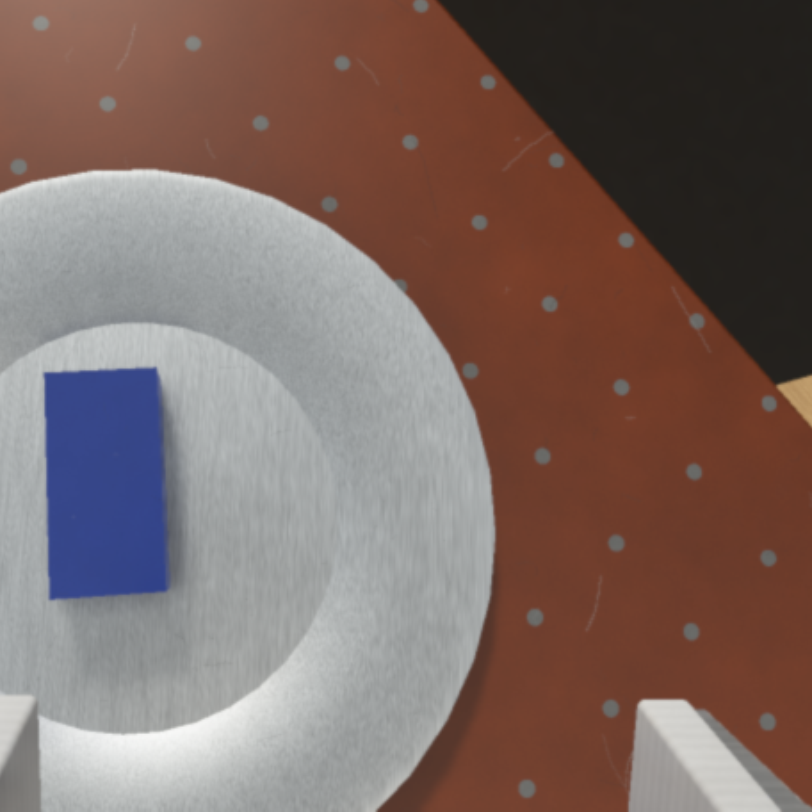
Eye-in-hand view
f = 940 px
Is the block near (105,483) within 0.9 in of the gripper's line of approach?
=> no
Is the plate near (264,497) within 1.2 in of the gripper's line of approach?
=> yes
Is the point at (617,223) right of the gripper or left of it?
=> The lateral correction needed for the point at (617,223) is to the right.
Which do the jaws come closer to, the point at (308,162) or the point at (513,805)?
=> Of the point at (308,162) and the point at (513,805), the one closer to the gripper's fingertips is the point at (513,805).
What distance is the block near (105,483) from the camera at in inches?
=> The block near (105,483) lies at roughly 10.1 in from the camera.
